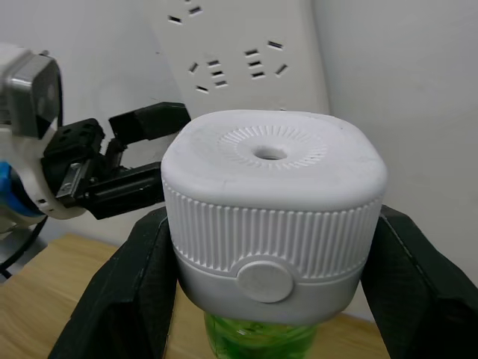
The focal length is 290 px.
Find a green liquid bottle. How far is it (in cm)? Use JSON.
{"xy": [257, 338], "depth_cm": 8.5}
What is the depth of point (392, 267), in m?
0.070
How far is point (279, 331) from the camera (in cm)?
8.4
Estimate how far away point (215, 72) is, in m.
0.168
